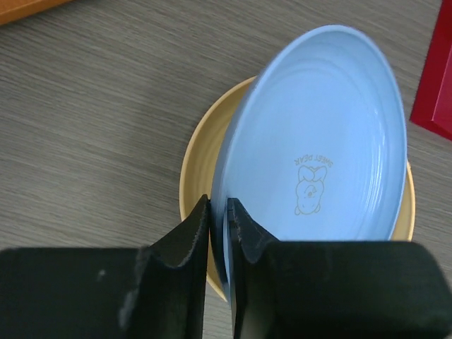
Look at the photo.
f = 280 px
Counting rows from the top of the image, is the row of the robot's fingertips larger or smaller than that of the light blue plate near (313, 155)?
larger
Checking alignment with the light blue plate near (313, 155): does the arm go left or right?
right
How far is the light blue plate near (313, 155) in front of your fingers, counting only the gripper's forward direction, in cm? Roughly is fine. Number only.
5
